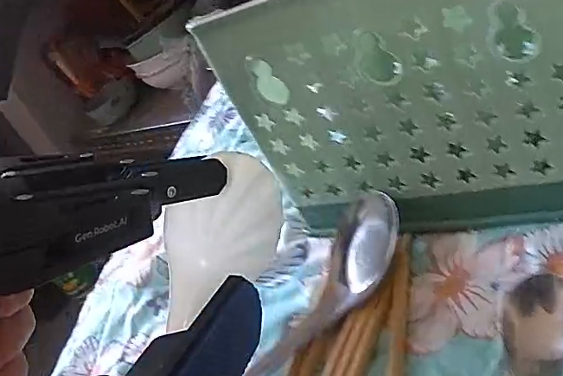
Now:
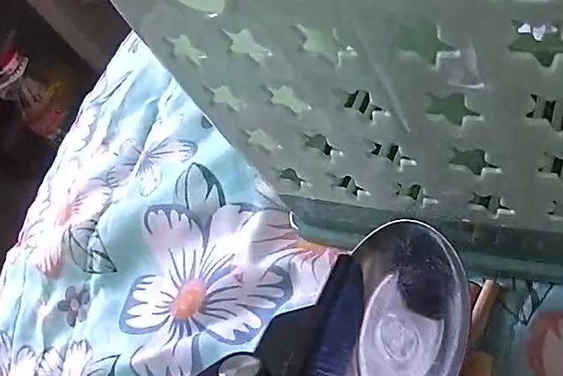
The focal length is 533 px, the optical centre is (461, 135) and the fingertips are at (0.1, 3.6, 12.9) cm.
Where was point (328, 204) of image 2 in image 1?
[324, 206]
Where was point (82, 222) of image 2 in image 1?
[164, 250]
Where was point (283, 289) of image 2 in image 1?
[302, 257]
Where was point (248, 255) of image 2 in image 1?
[283, 242]
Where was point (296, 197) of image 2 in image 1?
[308, 207]
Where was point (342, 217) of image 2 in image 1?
[330, 214]
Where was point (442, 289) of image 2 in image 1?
[381, 227]
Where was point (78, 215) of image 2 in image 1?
[162, 247]
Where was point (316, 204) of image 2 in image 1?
[318, 208]
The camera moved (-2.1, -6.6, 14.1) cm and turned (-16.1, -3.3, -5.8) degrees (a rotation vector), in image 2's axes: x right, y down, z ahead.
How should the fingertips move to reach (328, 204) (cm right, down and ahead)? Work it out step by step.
In image 1: (324, 206)
Lens distortion: small
With the camera's turn undone = (324, 206) rotated by (16.1, 3.3, 5.8) degrees = (357, 43)
Shift in y = 43 − 204 = -161 px
Pixels from centre = 43 − 135 = -92 px
Depth = (focal length × move down − pixels from centre × move ahead) ÷ shift = (533 × (-6.6) − (-92) × 14.1) ÷ (-161) = (-3517.8 − (-1297.2)) ÷ (-161) = -2220.6 ÷ (-161) = 13.8 cm
Right of the camera = (x − centre x) × depth ÷ focal length = (328 − 461) × 13.8 ÷ 533 = -3.4 cm
Down from the camera = (y − centre y) × depth ÷ focal length = (204 − 135) × 13.8 ÷ 533 = 1.8 cm
From the fingertips = (right, down, depth) − fingertips = (-3.4, 1.8, 13.8) − (0.1, 3.6, 12.9) = (-3.5, -1.8, 0.9) cm
Would closing now pinch that exact spot? maybe
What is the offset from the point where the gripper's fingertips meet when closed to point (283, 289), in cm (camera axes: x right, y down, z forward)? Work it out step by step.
In image 1: (302, 257)
Lens distortion: noticeable, but triangulation still works here
With the camera's turn undone = (302, 257) rotated by (16.1, 3.3, 5.8) degrees = (334, 90)
Shift in y = 90 − 289 = -199 px
Pixels from centre = 90 − 135 = -45 px
Depth = (focal length × move down − pixels from centre × move ahead) ÷ shift = (533 × (-6.6) − (-45) × 14.1) ÷ (-199) = (-3517.8 − (-634.5)) ÷ (-199) = -2883.3 ÷ (-199) = 14.5 cm
Right of the camera ≈ -5.2 cm
Down from the camera ≈ 4.5 cm
From the fingertips = (right, down, depth) − fingertips = (-5.2, 4.5, 14.5) − (0.1, 3.6, 12.9) = (-5.3, 0.9, 1.6) cm
Would closing now pinch that exact spot? no
